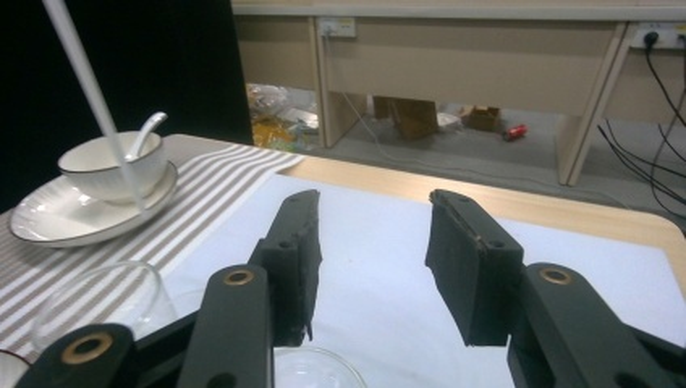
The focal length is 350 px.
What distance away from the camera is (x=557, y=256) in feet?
1.133

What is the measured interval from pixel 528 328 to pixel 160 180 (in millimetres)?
481

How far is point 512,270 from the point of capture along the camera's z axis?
0.070 meters

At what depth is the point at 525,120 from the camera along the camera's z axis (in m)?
2.201

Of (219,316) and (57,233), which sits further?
(57,233)

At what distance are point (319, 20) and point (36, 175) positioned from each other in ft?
4.074

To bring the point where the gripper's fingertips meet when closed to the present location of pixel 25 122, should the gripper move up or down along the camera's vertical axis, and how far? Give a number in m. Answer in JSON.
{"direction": "up", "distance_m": 0.185}

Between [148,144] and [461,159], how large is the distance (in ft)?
5.404

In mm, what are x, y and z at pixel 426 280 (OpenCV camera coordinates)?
(78, 81, 331)

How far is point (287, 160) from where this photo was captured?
0.570 m

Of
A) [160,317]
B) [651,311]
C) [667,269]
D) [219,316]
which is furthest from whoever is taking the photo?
[667,269]

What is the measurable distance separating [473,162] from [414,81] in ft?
1.755

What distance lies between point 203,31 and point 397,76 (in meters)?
0.847

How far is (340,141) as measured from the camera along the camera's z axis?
82.74 inches

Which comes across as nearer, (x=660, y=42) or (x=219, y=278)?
(x=219, y=278)

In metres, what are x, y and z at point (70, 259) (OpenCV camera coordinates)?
(-0.297, 0.071, 0.380)

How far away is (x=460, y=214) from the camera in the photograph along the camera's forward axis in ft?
0.282

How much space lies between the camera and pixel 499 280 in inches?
2.82

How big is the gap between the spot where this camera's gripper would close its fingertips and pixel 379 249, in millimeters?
262

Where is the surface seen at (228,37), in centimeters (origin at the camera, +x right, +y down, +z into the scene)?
(-46.4, -63.7, 142.2)

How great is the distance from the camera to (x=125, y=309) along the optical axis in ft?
0.856

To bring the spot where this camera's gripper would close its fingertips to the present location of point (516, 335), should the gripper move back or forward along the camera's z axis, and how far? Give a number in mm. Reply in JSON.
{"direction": "back", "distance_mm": 41}

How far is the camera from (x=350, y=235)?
39.0cm

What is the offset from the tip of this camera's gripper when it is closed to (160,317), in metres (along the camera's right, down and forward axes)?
(-0.122, 0.070, 0.106)

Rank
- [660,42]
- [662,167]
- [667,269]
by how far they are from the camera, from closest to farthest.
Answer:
[667,269], [660,42], [662,167]

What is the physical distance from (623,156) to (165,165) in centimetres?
208.8

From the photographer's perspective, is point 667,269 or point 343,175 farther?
point 343,175
